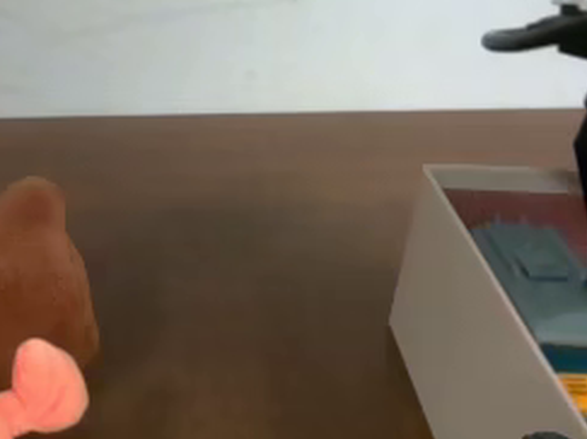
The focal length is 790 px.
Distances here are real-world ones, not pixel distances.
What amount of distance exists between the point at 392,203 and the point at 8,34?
30.3 centimetres

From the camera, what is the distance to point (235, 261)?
1.488 ft

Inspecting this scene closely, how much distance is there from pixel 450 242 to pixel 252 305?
0.12m

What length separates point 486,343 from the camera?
0.29m

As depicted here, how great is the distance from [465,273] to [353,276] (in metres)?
0.14

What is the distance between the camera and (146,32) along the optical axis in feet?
1.92

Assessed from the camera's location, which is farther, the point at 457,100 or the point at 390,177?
the point at 457,100

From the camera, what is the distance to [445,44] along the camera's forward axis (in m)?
0.66

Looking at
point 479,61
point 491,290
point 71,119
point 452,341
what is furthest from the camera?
point 479,61

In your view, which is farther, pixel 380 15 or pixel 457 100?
pixel 457 100

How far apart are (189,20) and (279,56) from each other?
7.9 centimetres

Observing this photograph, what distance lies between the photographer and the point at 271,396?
363 millimetres

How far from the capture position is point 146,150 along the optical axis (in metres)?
0.56

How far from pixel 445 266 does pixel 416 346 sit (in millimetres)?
55

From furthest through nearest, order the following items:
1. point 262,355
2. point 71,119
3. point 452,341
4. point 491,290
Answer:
point 71,119
point 262,355
point 452,341
point 491,290

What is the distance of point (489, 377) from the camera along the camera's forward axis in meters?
0.29

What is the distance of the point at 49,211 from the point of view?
0.33 m

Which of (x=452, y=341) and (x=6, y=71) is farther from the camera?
(x=6, y=71)

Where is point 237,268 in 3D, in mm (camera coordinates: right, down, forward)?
(-33, 28, 449)

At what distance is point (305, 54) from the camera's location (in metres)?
0.63

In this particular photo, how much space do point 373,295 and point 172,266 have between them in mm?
111

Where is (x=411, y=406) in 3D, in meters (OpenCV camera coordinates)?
(0.051, 0.084, 0.370)

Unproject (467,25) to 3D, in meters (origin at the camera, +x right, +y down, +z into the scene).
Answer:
(0.134, -0.155, 0.656)
